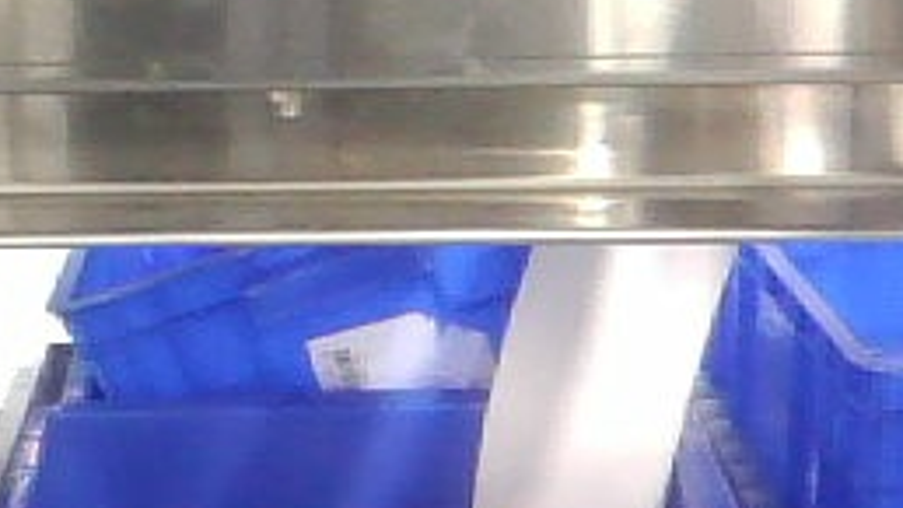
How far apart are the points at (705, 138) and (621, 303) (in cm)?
55.9
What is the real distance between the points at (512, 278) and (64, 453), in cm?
26.1
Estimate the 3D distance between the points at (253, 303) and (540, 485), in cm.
18.4
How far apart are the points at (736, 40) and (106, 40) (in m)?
0.115
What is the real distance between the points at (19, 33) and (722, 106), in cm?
14.1
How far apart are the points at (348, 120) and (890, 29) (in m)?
0.105
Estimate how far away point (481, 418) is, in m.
0.921
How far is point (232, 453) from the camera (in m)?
0.934
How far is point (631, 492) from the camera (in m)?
0.873
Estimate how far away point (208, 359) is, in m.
0.974
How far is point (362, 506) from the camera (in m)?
0.935
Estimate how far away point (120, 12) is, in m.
0.314
